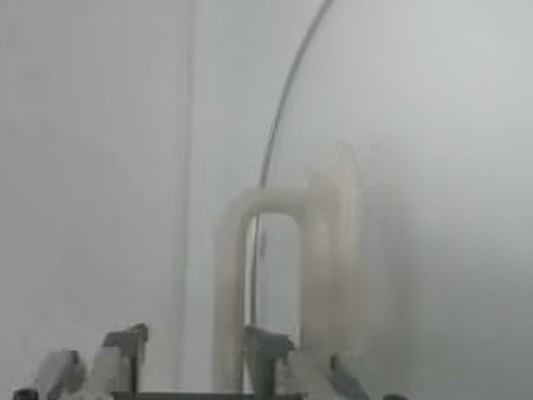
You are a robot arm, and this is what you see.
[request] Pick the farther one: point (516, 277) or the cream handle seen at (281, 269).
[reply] cream handle seen at (281, 269)
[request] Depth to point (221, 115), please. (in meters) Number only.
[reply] 0.436
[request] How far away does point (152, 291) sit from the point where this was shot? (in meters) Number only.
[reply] 0.528
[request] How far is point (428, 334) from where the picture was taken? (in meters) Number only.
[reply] 0.229
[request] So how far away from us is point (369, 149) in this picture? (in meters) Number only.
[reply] 0.265
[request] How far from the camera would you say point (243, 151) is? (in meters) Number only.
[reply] 0.393
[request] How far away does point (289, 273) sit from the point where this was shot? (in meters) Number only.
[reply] 0.353
